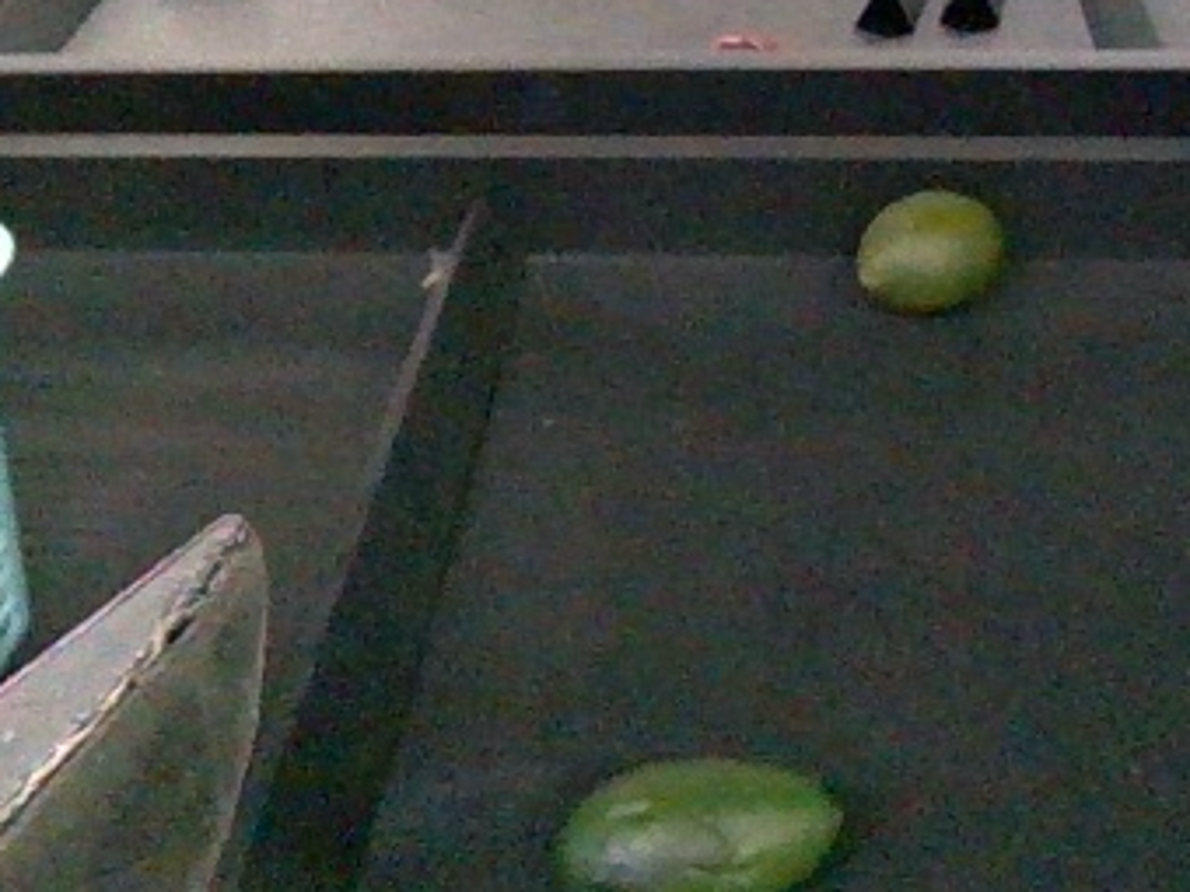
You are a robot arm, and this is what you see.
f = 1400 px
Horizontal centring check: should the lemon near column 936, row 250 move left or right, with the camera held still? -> left
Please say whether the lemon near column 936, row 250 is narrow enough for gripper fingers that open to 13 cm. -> yes
